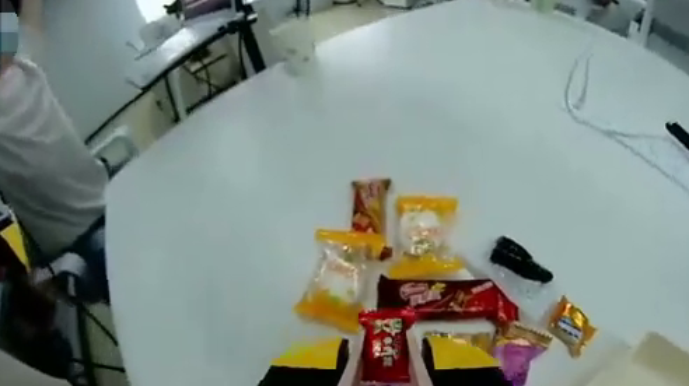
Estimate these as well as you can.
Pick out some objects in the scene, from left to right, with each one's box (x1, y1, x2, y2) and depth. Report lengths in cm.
yellow clear candy packet: [294, 229, 385, 334]; 19.1 cm
red brown snack packet: [352, 179, 392, 260]; 23.7 cm
red snack bar: [359, 309, 415, 383]; 10.9 cm
red snack bar: [377, 276, 520, 326]; 18.6 cm
yellow clear candy packet: [388, 196, 464, 280]; 22.3 cm

